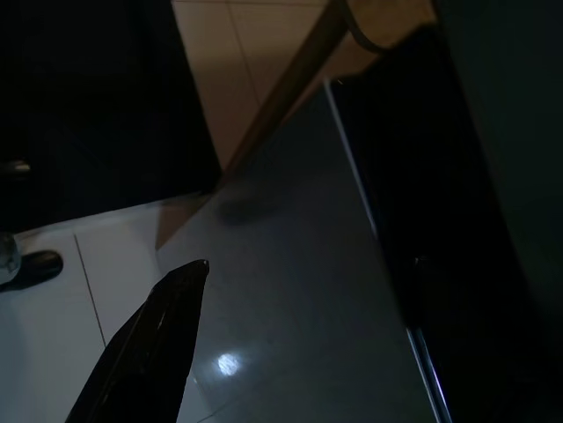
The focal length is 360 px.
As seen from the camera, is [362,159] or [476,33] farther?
[362,159]

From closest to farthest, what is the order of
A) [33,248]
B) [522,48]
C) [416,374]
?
[522,48] → [416,374] → [33,248]

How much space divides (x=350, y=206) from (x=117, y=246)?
705 millimetres

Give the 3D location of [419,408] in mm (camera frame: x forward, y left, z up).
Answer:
(115, -44, -65)

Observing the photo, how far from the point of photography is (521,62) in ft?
0.24

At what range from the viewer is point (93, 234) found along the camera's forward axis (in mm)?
719

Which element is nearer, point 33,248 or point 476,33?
point 476,33

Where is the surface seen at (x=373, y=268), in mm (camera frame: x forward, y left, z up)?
(122, -31, -21)

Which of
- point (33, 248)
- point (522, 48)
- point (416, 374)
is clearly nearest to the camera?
point (522, 48)

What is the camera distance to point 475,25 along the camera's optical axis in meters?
0.08

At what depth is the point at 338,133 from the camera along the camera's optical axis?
128 millimetres

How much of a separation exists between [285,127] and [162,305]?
0.10 metres

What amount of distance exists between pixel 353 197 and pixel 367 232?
0.043ft

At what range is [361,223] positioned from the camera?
12.5cm

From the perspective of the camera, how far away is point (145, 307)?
80mm

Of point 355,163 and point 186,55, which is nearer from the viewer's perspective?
point 355,163

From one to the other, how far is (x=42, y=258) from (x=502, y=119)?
78.6 cm

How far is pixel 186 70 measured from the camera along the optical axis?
2.899 ft

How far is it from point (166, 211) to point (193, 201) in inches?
2.47

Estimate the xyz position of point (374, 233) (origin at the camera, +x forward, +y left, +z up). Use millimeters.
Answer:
(119, -31, -9)

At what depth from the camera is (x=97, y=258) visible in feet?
2.33

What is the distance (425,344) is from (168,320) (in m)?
0.07

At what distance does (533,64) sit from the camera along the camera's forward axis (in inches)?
2.82
